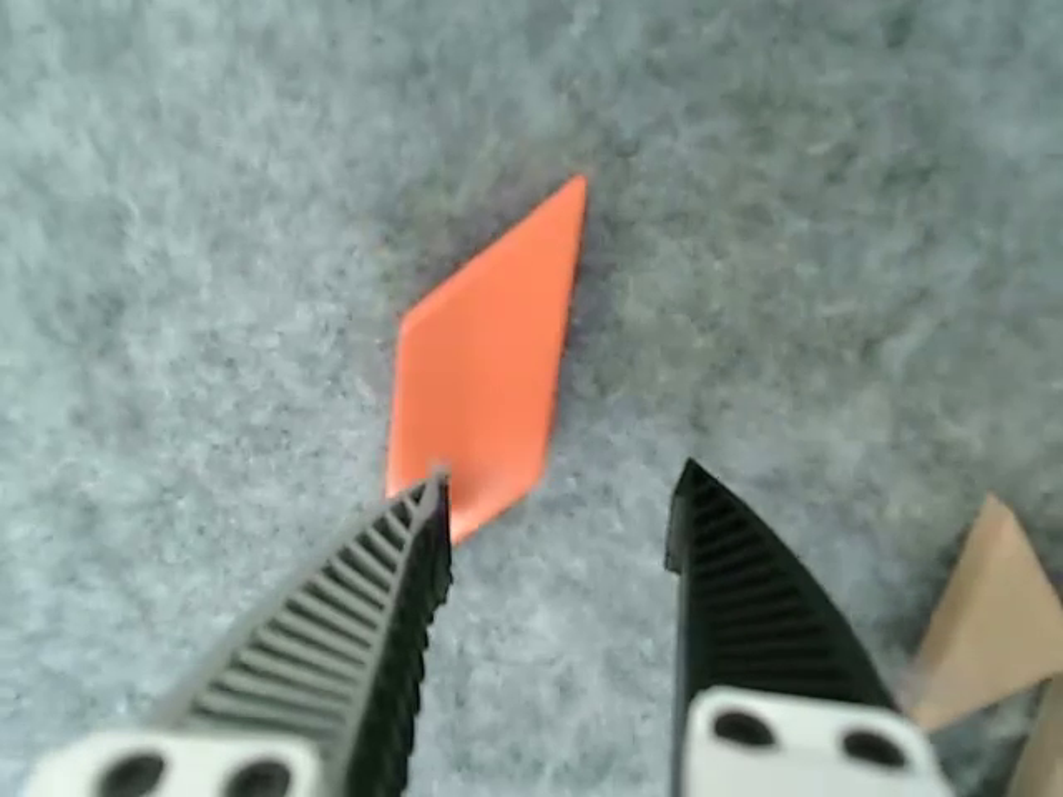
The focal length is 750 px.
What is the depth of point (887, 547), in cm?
13.2
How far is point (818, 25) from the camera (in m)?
0.103
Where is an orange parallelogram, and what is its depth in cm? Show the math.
Pixel: (480, 357)
Opposite edges: (398, 340), (559, 365)
Apparent size = sqrt((559 - 398)^2 + (365 - 340)^2) = 163 px
Actual size ≈ 2.5 cm
Depth = focal length * actual size / apparent size = 750 * 2.5 / 163 = 11.5 cm
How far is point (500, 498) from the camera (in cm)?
12.3
